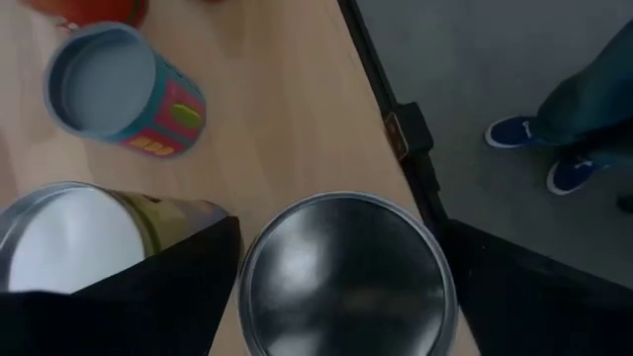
the can at pixel (122, 99) axial distance ahead of gripper (inches): 3.3
the can at pixel (122, 99) left-right offset relative to the gripper (inches; positive means right): -4.7
Up or down in image to aim the gripper at the can at pixel (122, 99): up
